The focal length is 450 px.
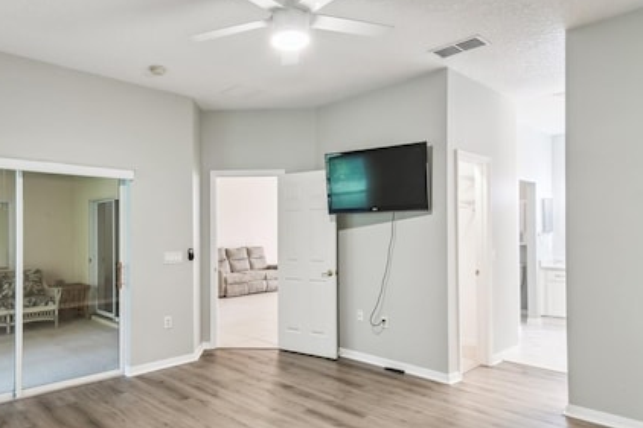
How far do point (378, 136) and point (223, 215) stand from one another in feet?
21.8

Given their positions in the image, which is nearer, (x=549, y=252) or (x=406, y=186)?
(x=406, y=186)

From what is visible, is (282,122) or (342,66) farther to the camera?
(282,122)

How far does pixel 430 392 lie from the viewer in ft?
12.8

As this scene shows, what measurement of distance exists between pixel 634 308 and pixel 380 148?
2.43 metres

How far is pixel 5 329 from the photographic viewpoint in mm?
3437

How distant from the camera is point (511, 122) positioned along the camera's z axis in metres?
5.41

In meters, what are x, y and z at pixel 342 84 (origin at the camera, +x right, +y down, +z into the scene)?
(0.18, -1.30, 4.68)

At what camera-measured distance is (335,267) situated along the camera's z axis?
4975 mm

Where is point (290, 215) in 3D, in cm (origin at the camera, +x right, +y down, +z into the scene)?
(-39, 3, 532)

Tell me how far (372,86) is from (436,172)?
114 cm

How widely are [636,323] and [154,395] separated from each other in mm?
3673

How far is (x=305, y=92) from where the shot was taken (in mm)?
4884

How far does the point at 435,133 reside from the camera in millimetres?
4427

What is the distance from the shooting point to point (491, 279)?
489cm

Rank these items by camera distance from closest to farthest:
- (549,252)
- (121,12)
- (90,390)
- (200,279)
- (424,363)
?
(121,12)
(90,390)
(424,363)
(200,279)
(549,252)

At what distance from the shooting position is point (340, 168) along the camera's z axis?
4847 millimetres

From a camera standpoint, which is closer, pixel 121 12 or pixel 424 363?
pixel 121 12

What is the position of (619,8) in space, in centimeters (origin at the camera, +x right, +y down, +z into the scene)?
(198, -137, 337)

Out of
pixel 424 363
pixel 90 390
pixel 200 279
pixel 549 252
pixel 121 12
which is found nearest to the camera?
pixel 121 12

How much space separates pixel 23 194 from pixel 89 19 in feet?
5.19

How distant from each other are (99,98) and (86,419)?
284 cm

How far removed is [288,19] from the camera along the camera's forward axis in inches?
101
